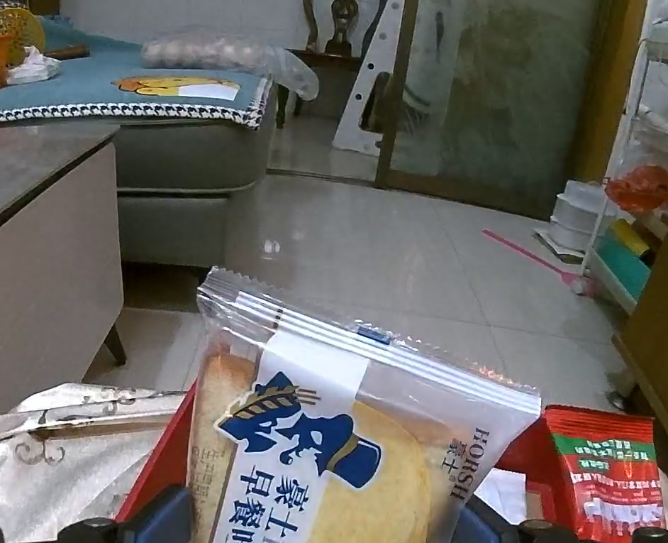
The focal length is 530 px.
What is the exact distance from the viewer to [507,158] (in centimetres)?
184.9

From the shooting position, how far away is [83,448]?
33.1cm

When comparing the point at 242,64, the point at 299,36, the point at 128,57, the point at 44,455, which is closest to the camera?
the point at 44,455

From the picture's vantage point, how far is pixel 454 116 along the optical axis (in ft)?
5.98

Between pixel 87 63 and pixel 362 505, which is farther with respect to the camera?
pixel 87 63

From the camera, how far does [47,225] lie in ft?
1.62

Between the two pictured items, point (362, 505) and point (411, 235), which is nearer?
point (362, 505)

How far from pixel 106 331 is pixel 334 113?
2.31 m

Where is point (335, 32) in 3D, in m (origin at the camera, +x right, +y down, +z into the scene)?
(0.015, -1.337, 2.724)

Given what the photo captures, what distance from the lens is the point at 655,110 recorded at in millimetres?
1181

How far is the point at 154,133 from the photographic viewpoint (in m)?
0.76

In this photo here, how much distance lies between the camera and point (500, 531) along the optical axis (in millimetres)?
99

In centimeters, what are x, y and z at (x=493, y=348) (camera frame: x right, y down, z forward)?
(32.9, 15.1, 104.2)

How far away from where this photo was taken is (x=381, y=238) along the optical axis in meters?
1.46

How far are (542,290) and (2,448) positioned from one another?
1298 millimetres

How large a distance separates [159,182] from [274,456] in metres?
0.75

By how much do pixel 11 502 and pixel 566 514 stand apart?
31.8 centimetres

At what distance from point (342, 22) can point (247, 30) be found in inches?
20.82

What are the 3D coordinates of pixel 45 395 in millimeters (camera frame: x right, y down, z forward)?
(-227, 89, 363)

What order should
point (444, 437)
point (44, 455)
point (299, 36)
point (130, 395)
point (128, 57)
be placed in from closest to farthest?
point (444, 437) → point (44, 455) → point (130, 395) → point (128, 57) → point (299, 36)

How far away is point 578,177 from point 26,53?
1.74 m

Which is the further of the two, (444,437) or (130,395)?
(130,395)

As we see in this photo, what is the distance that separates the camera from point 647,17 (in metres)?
1.34
